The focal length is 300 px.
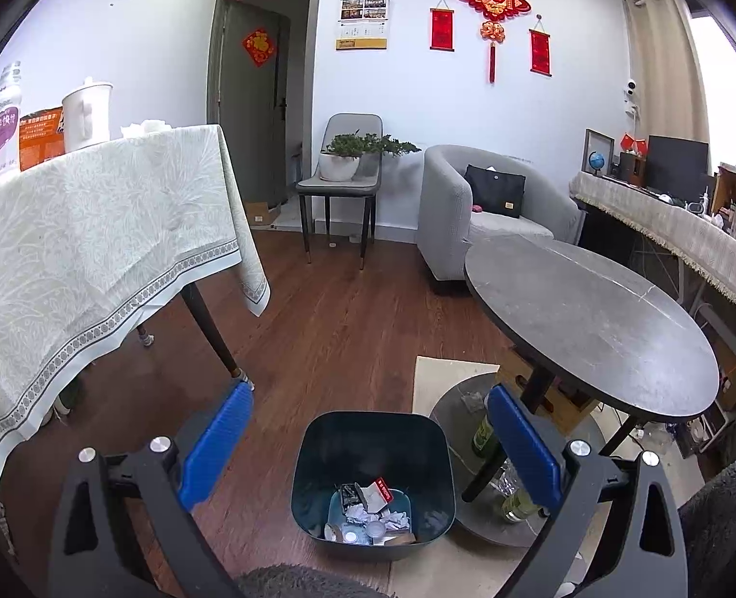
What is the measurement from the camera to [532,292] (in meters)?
0.339

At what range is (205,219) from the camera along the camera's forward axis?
18.60 inches

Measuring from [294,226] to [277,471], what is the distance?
1841 millimetres

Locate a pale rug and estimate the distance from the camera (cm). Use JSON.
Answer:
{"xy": [443, 376], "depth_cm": 91.8}

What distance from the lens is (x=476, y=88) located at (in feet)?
4.443

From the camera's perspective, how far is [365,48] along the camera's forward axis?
1337 mm

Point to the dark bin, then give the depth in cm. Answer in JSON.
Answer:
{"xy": [438, 451], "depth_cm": 43.5}

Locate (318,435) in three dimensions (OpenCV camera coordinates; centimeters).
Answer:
(-8.3, 22.8, 45.4)

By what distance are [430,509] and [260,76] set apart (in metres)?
2.955

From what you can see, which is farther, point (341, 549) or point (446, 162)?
point (446, 162)

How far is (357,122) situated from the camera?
1555 mm

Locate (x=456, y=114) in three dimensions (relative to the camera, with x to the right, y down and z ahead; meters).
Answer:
(0.525, -1.101, 1.467)

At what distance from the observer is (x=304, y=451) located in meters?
0.403

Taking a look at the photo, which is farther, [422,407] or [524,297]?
[422,407]

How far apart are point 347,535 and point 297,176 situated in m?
3.207

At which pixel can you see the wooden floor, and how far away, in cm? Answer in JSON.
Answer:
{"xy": [322, 337], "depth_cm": 106.8}

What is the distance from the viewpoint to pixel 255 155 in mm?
2269

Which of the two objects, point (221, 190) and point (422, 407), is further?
point (422, 407)

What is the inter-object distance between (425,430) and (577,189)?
5.977 ft

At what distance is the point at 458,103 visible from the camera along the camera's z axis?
4.696 feet
